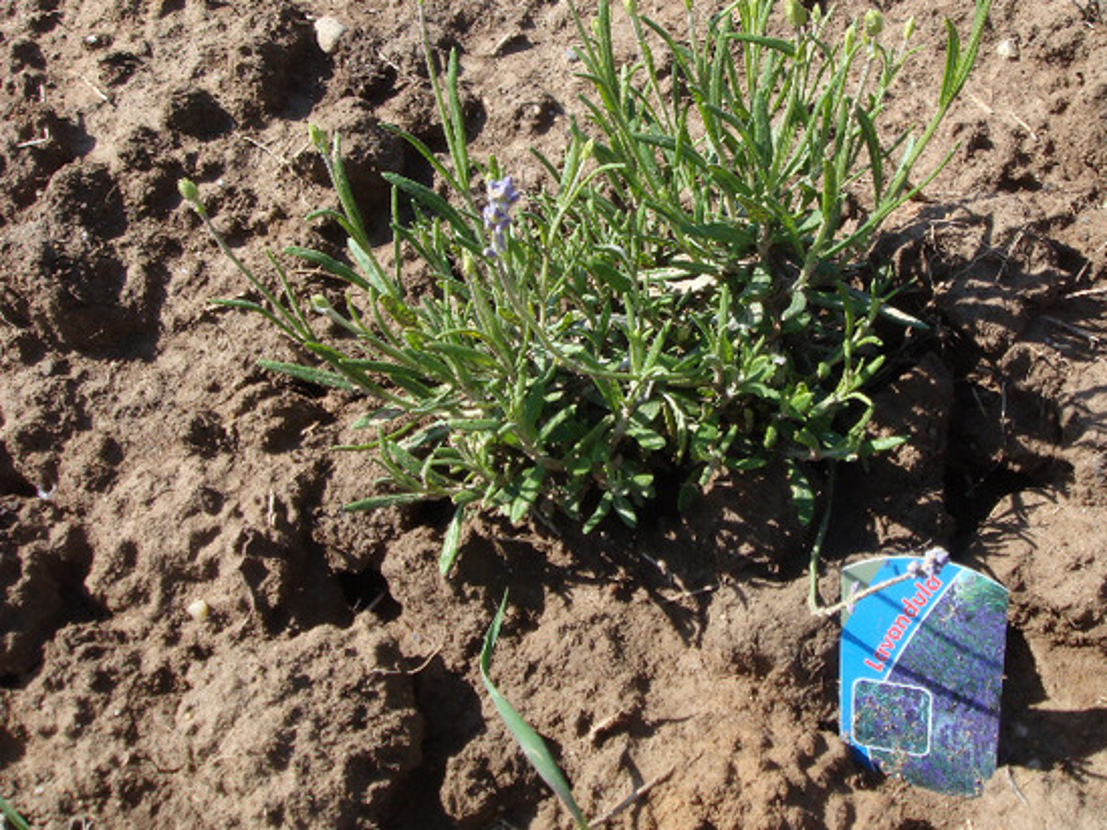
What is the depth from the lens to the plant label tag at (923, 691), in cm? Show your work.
Edge pixels: (918, 557), (918, 786)
Real span parallel to the image plane: about 10.3 cm
Apparent span = 786 - 557 = 229 px
Focal length: about 1370 px
Distance from the camera = focal length * real span / apparent span = 1370 * 10.3 / 229 = 61.6 cm
